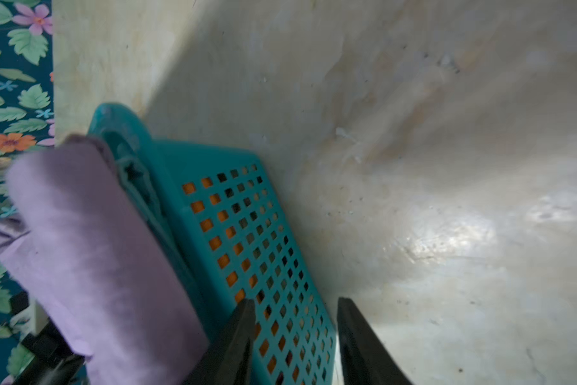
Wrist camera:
Query: Sideways adjustment for the lilac cloth located at (99, 262)?
Result: 6.7 centimeters left
Query: Move the end effector until it points at the teal basket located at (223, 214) — how far in each direction, sideways and vertical?
Result: 4.2 centimeters left / 1.5 centimeters up
Query: How far ahead of the fingertips is the teal basket, measured along the gripper's pointing direction?
Result: 5.1 centimeters
Query: Depth reading at the lilac cloth located at (99, 262)?
Result: 7.3 centimeters
